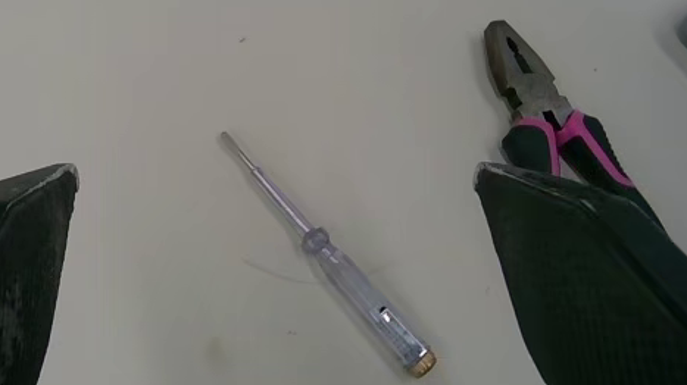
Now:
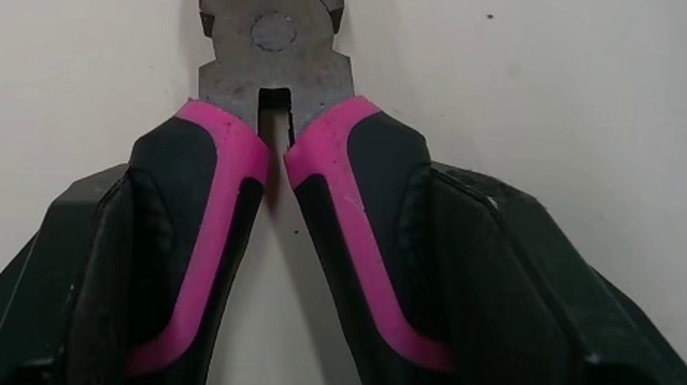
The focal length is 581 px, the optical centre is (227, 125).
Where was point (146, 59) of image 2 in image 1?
[465, 102]
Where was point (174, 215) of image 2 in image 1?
[527, 149]
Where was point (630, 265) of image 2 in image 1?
[654, 151]
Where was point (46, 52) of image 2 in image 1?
[420, 104]
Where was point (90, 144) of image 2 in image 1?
[461, 137]
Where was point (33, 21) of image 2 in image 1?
[407, 93]
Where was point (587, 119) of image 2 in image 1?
[625, 105]
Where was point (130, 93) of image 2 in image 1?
[466, 116]
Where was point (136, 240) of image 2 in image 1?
[519, 159]
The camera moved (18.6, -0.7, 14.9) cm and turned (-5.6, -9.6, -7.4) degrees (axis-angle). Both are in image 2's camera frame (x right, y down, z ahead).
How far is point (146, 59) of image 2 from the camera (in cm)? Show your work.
Same point in image 1: (465, 102)
Lens distortion: small
Corrected for the turn = (465, 102) rotated by (5.6, 9.6, 7.4) degrees = (595, 81)
Disparity in x = 595 - 146 = 449 px
Pixels from centre = 595 - 227 = 368 px
Depth = (focal length * move right - pixels from centre * move ahead) / disparity = (581 * 18.6 - 368 * 14.9) / 449 = (10806.6 - 5483.2) / 449 = 5323.4 / 449 = 11.9 cm
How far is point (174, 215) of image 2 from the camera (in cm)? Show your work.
Same point in image 1: (527, 149)
Lens distortion: small
Corrected for the turn = (527, 149) rotated by (5.6, 9.6, 7.4) degrees = (659, 141)
Disparity in x = 659 - 174 = 485 px
Pixels from centre = 659 - 227 = 432 px
Depth = (focal length * move right - pixels from centre * move ahead) / disparity = (581 * 18.6 - 432 * 14.9) / 485 = (10806.6 - 6436.8) / 485 = 4369.8 / 485 = 9.0 cm
